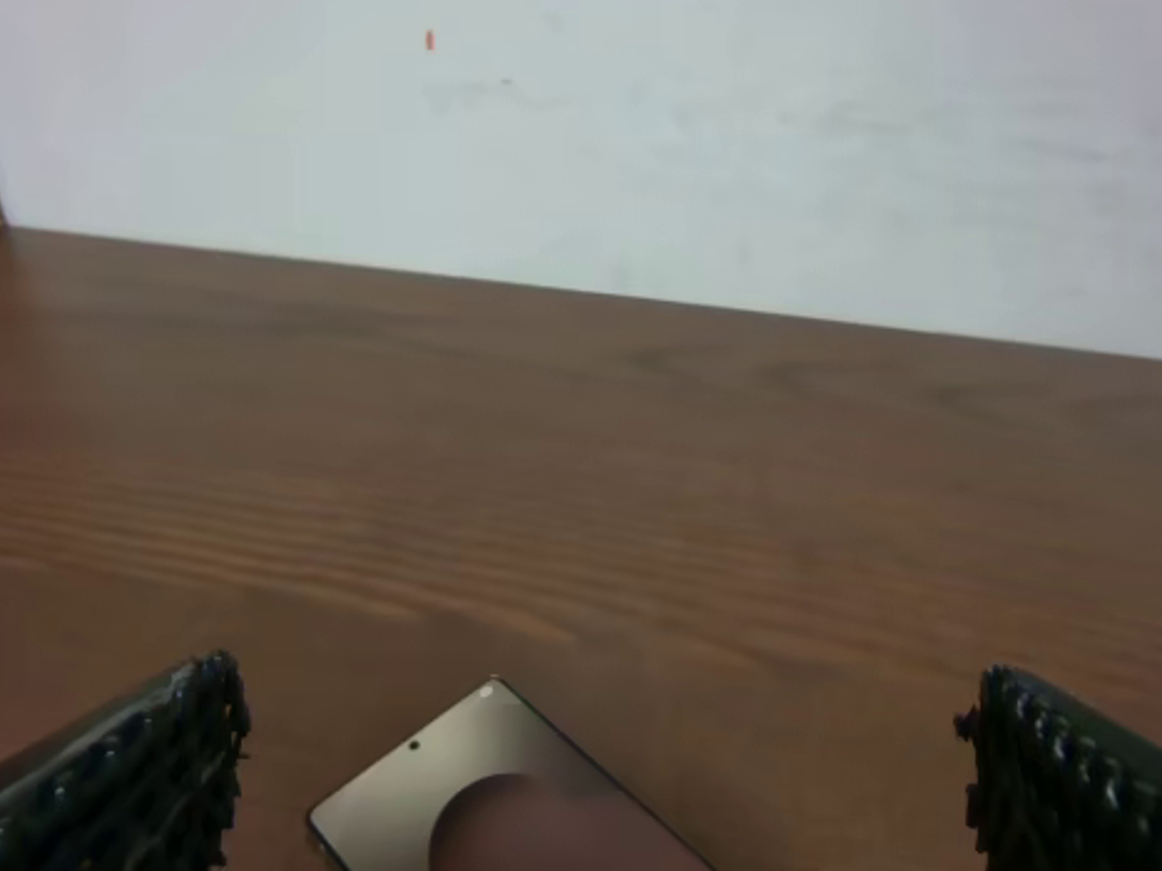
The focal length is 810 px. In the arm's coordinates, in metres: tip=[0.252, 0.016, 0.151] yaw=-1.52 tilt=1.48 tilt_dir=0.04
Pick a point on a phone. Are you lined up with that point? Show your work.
Phone: at (488, 797)
Where the gripper would land if it went straight down: below the image
Gap right in the image ~ -0.029 m
Gap up in the image ~ 0.090 m
Image right, in the arm's axes = (cos(yaw), sin(yaw)) = (cos(-1.52), sin(-1.52)) = (0.051, -0.999)
Image up, in the arm's axes = (-sin(yaw), cos(yaw)) = (0.999, 0.051)
Move = gap right * image right + gap up * image up = -0.029 * (0.051, -0.999) + 0.090 * (0.999, 0.051) = (0.088, 0.034) m
Goal = tip + move = (0.252, 0.016) + (0.088, 0.034) = (0.340, 0.050) m
Length of the move = sqrt(0.088**2 + 0.034**2) = 0.094 m
Lined up (within 0.02 m)? 0.094 >= 0.02, so no
